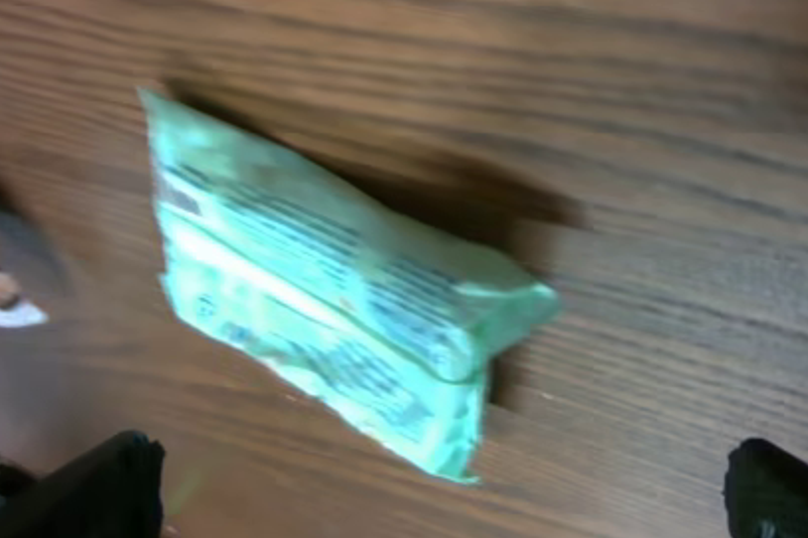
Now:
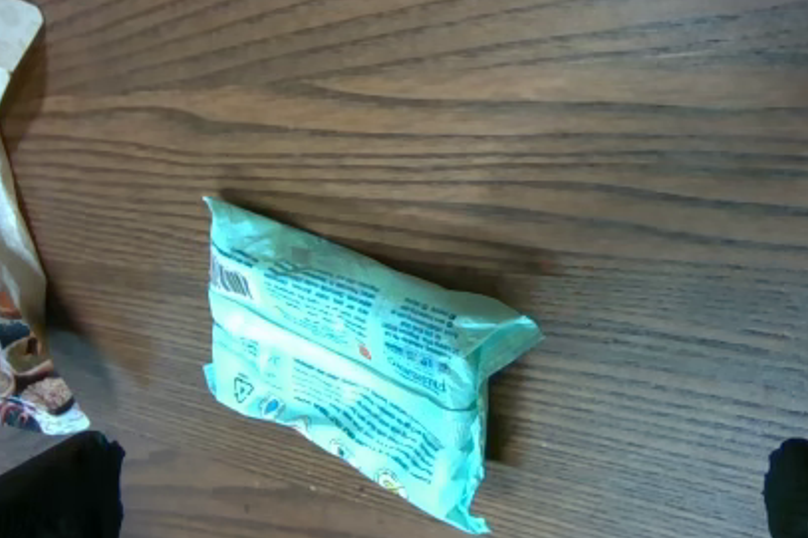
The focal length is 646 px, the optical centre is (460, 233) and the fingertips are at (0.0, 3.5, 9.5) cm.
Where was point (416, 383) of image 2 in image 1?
[407, 346]
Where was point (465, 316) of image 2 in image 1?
[468, 281]
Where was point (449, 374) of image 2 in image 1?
[447, 345]
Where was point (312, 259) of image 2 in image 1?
[281, 185]
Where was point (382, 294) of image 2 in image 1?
[366, 243]
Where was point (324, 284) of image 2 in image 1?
[295, 224]
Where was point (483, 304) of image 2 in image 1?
[491, 266]
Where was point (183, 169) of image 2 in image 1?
[115, 48]
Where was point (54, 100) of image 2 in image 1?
out of view
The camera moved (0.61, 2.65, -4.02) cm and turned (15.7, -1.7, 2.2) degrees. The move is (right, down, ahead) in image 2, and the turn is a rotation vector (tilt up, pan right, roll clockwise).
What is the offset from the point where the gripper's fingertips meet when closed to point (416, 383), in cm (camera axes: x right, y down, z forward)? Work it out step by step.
Match in image 1: (407, 346)
Lens distortion: small
Corrected for the turn = (407, 346) rotated by (-15.7, 1.7, -2.2) degrees = (431, 544)
Shift in y = 544 - 383 = 161 px
Pixels from centre = 544 - 233 = 311 px
Depth = (focal length * move down - pixels from centre * move ahead) / shift = (646 * 2.65 - 311 * (-4.02)) / 161 = (1711.9 - (-1250.22)) / 161 = 2962.12 / 161 = 18.4 cm
Right of the camera = (x - centre x) * depth / focal length = (416 - 460) * 18.4 / 646 = -1.3 cm
Down from the camera = (y - centre y) * depth / focal length = (383 - 233) * 18.4 / 646 = 4.3 cm
Offset = (right, down, depth) - fingertips = (-1.3, 4.3, 18.4) - (0.0, 3.5, 9.5) = (-1.3, 0.8, 8.9) cm
Between the fingers? no
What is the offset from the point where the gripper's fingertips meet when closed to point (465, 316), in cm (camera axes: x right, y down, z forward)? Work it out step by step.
Match in image 1: (468, 281)
Lens distortion: small
Corrected for the turn = (468, 281) rotated by (-15.7, 1.7, -2.2) degrees = (494, 467)
Shift in y = 467 - 316 = 151 px
Pixels from centre = 467 - 233 = 234 px
Depth = (focal length * move down - pixels from centre * move ahead) / shift = (646 * 2.65 - 234 * (-4.02)) / 151 = (1711.9 - (-940.68)) / 151 = 2652.58 / 151 = 17.6 cm
Right of the camera = (x - centre x) * depth / focal length = (465 - 460) * 17.6 / 646 = 0.1 cm
Down from the camera = (y - centre y) * depth / focal length = (316 - 233) * 17.6 / 646 = 2.3 cm
Offset = (right, down, depth) - fingertips = (0.1, 2.3, 17.6) - (0.0, 3.5, 9.5) = (0.1, -1.2, 8.1) cm
Between the fingers? no
